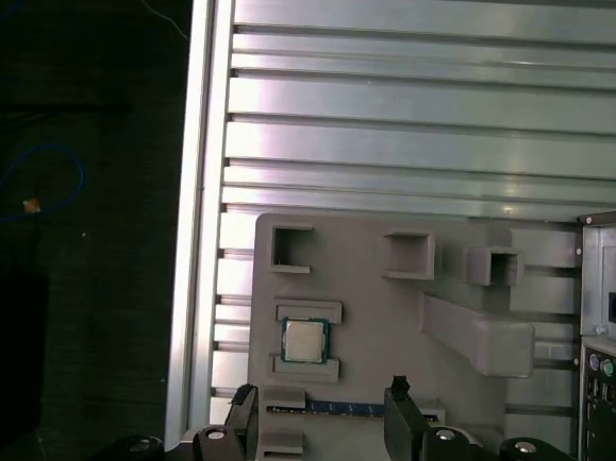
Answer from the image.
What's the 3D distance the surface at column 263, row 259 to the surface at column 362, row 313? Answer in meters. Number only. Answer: 0.096
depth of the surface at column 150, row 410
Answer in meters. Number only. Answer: 1.198
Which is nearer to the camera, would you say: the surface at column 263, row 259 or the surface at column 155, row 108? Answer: surface at column 263, row 259
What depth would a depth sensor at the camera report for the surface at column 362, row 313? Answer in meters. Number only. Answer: 0.358
